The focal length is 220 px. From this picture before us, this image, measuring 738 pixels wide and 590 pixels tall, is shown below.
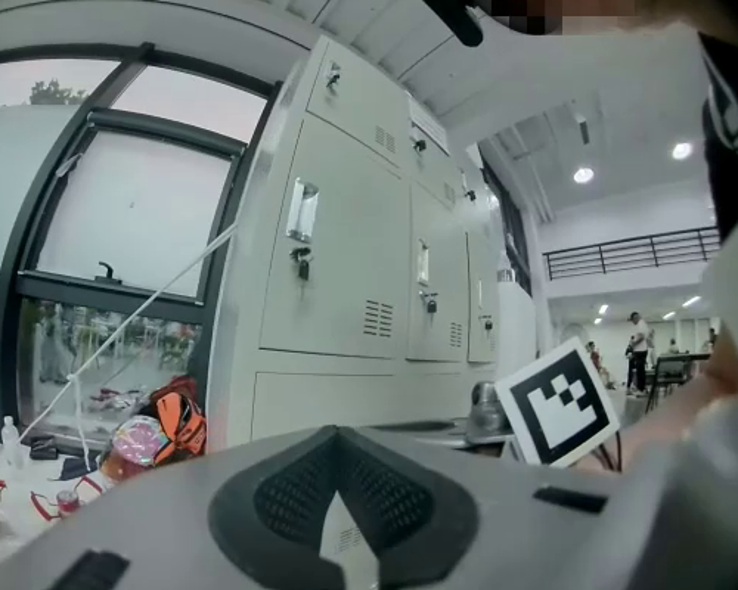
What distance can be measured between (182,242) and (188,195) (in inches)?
9.28

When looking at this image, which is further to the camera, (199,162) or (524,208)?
(524,208)

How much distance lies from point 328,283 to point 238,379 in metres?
0.192

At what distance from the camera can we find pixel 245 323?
253 millimetres

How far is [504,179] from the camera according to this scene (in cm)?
452.9

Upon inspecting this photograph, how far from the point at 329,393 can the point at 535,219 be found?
7.091 m

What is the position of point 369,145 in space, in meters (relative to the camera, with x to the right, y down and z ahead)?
(0.010, -0.343, 0.470)

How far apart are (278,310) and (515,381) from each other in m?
0.271

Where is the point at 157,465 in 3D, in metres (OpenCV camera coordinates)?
(-0.594, 0.485, 0.356)

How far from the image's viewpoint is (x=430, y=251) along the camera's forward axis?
1.816ft

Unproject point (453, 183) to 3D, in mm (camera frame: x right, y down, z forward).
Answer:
(299, -386, 736)

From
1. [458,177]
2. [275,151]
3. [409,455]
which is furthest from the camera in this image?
[458,177]

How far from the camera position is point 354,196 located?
41.0 centimetres

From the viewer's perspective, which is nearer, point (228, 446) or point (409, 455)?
point (409, 455)

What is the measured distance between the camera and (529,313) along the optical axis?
1041mm

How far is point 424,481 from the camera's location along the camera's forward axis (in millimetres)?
59

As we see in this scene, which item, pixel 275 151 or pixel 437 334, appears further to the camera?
pixel 437 334

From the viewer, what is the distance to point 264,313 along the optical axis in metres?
0.272

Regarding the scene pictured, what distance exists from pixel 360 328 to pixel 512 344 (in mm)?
770

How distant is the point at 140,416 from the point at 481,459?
93.7cm

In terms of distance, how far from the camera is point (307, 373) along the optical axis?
0.301 metres

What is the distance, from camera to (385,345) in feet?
1.344

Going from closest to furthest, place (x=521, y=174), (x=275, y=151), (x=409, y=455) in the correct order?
1. (x=409, y=455)
2. (x=275, y=151)
3. (x=521, y=174)
